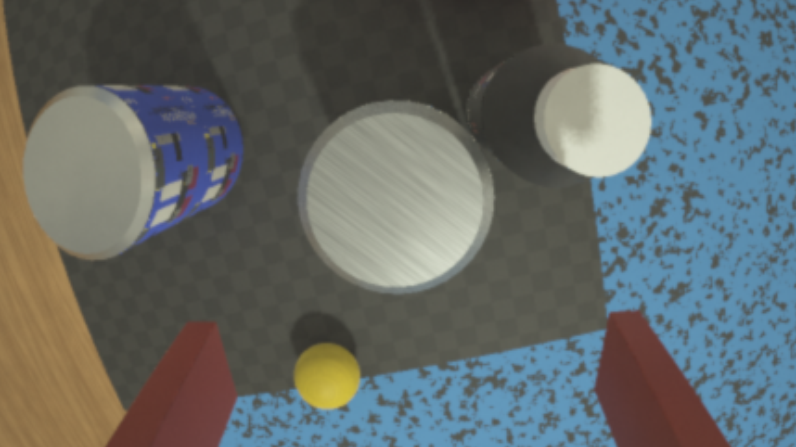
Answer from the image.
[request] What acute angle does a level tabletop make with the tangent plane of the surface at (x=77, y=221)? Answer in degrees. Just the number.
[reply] 0
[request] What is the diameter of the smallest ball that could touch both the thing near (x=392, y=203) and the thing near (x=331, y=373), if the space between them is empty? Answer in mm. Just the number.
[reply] 80
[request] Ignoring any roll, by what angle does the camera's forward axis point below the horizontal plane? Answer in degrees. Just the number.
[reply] 76
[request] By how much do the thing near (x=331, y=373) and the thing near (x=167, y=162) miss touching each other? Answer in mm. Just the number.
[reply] 102
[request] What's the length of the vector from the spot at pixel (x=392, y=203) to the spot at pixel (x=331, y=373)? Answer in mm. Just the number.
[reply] 148
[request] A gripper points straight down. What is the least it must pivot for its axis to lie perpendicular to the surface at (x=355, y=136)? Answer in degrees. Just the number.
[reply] 1
